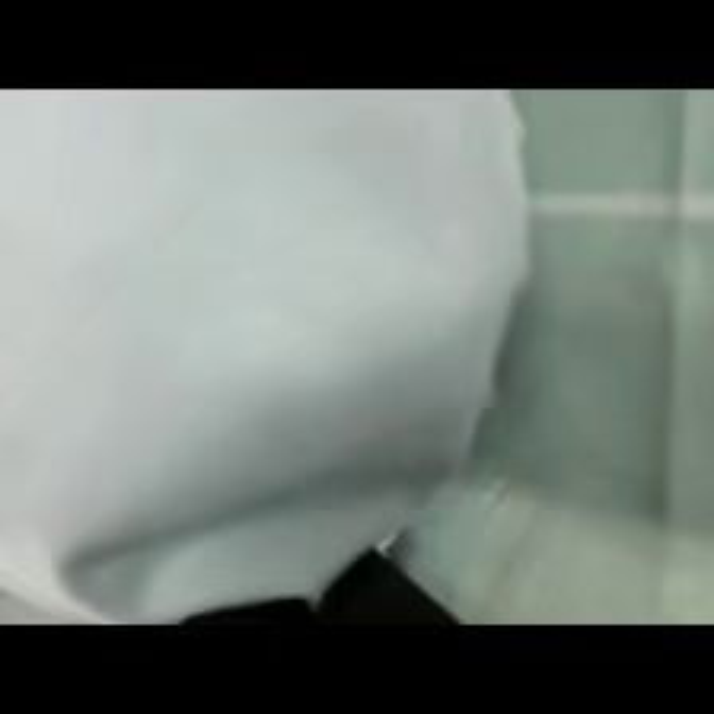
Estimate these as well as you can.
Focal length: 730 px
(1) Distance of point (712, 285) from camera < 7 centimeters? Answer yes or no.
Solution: no
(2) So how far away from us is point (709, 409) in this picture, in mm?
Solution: about 123 millimeters
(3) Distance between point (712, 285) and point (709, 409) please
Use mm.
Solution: about 22 millimeters
